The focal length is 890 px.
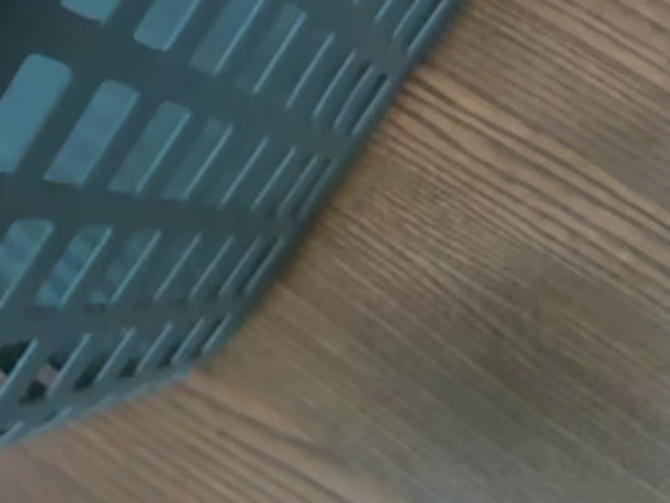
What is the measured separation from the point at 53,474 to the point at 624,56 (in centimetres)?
31.8

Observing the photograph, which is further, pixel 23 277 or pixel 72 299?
pixel 72 299

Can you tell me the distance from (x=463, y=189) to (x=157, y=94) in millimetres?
175

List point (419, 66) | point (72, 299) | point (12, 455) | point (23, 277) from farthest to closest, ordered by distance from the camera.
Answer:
point (12, 455)
point (419, 66)
point (72, 299)
point (23, 277)

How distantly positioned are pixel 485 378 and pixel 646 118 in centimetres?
12.5

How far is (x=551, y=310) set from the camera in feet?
1.17

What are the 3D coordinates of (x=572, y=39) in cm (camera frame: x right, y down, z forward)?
(9.6, -8.6, 35.9)

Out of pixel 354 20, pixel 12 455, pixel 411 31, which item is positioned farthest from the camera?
pixel 12 455

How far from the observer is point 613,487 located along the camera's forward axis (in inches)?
13.40

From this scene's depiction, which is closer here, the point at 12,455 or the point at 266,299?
the point at 266,299

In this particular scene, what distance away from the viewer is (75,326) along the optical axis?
0.888ft

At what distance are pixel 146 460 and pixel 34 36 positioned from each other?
10.97 inches

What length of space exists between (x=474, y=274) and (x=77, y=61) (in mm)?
210

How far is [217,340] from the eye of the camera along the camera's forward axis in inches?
15.35

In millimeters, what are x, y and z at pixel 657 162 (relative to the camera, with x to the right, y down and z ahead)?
(128, -37, 342)

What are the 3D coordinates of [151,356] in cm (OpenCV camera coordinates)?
(-6.2, 3.8, 33.5)

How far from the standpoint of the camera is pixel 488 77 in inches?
14.64

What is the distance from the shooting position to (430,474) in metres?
0.37

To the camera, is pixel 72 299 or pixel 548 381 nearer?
pixel 72 299

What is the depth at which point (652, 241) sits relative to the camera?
1.119ft

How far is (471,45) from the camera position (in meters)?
0.38

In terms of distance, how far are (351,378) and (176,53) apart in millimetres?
197

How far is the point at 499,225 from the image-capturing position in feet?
1.20
